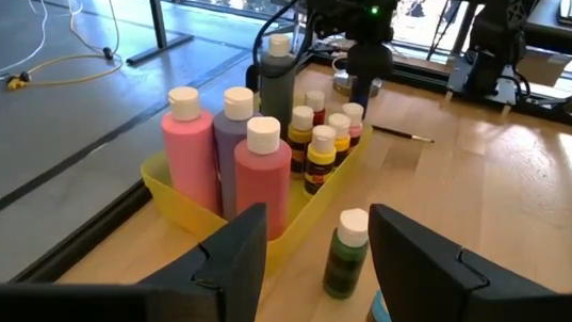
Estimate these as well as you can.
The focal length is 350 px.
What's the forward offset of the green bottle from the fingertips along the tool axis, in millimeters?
Counting only the direction the gripper points, the green bottle is ahead of the jaw tips by 157 mm.
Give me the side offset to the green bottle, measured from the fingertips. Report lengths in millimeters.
In the left-right direction, the green bottle is displaced from the claw by 42 mm to the right.
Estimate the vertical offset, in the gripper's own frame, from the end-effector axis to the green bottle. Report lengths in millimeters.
Looking through the wrist camera, the vertical separation between the gripper's forward line and the green bottle is 124 mm down.
